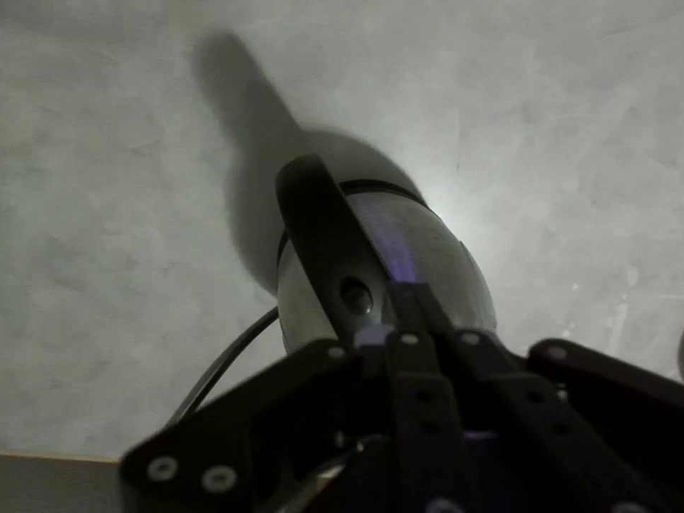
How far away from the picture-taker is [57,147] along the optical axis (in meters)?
0.428

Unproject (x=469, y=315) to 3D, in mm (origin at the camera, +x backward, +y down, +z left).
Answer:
(-298, 33, -72)

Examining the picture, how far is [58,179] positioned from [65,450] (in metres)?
0.290

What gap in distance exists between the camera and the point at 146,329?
49.6cm

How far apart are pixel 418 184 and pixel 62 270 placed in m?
0.332

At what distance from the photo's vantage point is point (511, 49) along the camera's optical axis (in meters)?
0.439

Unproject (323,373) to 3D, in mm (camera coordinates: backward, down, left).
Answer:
(-111, 25, 4)

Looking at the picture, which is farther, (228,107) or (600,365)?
(228,107)

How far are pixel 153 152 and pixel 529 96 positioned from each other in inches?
12.71

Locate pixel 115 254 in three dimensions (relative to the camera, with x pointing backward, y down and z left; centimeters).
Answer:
(-46.6, -0.2, 20.5)

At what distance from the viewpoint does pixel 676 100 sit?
1.536 ft

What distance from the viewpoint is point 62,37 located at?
0.400 m

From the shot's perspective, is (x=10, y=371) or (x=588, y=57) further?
(x=10, y=371)

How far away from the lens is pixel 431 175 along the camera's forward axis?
0.470m

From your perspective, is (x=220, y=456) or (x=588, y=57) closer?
(x=220, y=456)

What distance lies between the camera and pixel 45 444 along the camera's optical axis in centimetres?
53.0

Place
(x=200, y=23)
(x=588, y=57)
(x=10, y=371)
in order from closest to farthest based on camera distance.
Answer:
1. (x=200, y=23)
2. (x=588, y=57)
3. (x=10, y=371)

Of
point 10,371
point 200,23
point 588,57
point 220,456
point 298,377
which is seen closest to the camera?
point 220,456

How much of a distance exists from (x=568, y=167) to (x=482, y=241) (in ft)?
0.327

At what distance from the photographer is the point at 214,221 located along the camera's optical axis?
0.464 meters

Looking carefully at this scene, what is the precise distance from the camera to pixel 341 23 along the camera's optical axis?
41.8cm

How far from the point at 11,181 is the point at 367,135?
30.6 centimetres

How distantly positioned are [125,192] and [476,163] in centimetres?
30.9
